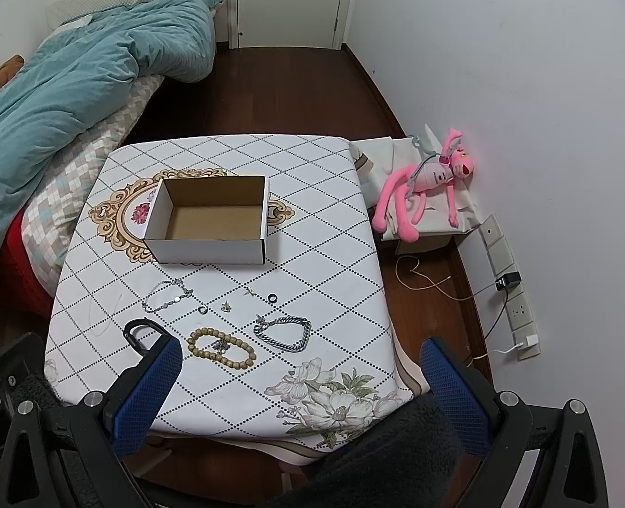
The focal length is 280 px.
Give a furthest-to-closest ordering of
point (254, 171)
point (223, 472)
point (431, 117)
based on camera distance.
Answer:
1. point (431, 117)
2. point (223, 472)
3. point (254, 171)

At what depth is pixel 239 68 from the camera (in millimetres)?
1647

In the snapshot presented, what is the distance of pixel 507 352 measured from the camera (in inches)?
26.50

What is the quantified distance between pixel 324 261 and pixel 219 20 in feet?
7.569

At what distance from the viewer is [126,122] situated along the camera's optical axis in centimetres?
62.4

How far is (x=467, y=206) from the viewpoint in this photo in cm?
84.4

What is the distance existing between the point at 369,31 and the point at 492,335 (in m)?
1.855

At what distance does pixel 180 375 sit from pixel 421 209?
81.1cm

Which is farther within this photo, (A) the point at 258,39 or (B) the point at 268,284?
(A) the point at 258,39

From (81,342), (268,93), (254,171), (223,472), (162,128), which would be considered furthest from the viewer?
(268,93)

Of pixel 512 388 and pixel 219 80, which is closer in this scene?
pixel 512 388

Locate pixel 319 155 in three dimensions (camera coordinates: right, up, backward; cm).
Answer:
(1.6, 20.9, -57.7)

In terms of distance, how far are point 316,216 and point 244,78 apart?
62.08 inches

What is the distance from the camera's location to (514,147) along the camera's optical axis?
1.978ft

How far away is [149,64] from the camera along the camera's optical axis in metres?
0.669

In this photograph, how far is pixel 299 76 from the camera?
1632 millimetres

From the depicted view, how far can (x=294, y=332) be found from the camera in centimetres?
39.0

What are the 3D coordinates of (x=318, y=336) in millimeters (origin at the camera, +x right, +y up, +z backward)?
(9, -116, -390)

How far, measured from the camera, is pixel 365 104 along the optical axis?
1.528 metres

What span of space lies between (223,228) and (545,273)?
2.487 feet

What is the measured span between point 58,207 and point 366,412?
2.265 feet

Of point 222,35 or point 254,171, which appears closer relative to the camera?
point 254,171

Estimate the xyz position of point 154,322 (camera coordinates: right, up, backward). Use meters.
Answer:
(-0.230, -0.100, -0.360)
